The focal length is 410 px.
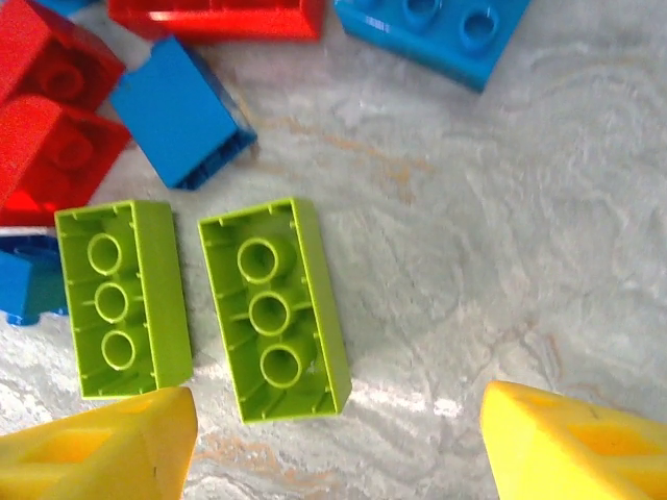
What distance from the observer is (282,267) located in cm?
12.4

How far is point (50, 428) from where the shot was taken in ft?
0.23

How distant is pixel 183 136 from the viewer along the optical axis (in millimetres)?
129

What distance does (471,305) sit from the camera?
0.13 metres

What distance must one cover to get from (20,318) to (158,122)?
0.08 metres

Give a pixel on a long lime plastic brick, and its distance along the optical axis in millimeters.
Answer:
(273,306), 128 millimeters

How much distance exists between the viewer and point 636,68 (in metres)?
0.11

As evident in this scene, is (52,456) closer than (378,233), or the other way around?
(52,456)

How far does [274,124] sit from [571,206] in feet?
0.32

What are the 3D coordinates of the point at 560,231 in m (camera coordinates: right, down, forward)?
(0.066, -0.006, 0.119)

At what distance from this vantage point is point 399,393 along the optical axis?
0.13m

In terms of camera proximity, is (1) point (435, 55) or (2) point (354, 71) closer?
(1) point (435, 55)

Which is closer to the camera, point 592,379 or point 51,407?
point 592,379

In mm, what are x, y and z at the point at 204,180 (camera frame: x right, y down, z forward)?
(-46, -25, 143)

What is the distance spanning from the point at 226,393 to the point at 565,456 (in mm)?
116

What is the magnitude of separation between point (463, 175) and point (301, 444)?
0.347ft

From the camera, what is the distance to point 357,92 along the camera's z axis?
130 mm

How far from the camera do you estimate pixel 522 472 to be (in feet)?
0.25
